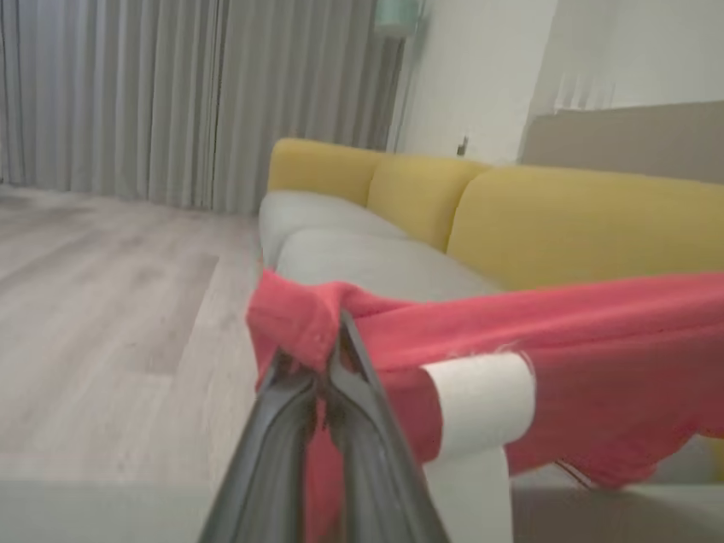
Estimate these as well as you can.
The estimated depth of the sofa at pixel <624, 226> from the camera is 0.873 metres.
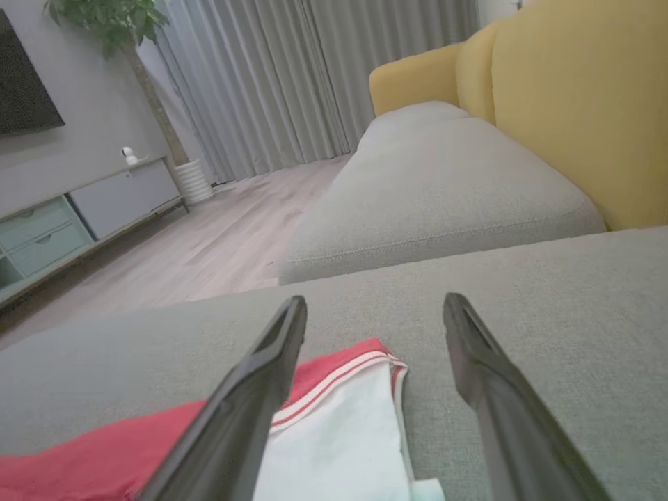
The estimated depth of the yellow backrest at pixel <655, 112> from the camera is 0.397 metres.
